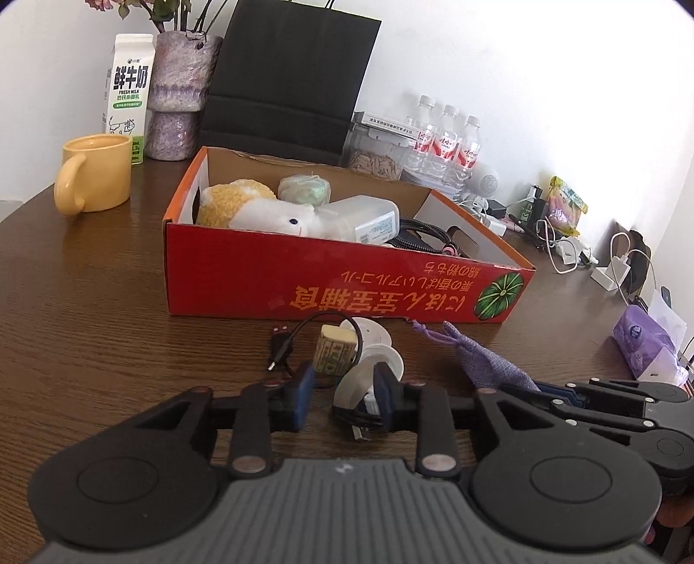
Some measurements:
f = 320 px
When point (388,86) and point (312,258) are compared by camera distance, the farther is point (388,86).
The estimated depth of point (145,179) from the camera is 39.2cm.
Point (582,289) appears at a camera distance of 55.0cm.
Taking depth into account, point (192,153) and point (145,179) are 14.9cm apart.
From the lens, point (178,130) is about 46.4cm away.
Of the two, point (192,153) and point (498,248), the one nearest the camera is point (498,248).
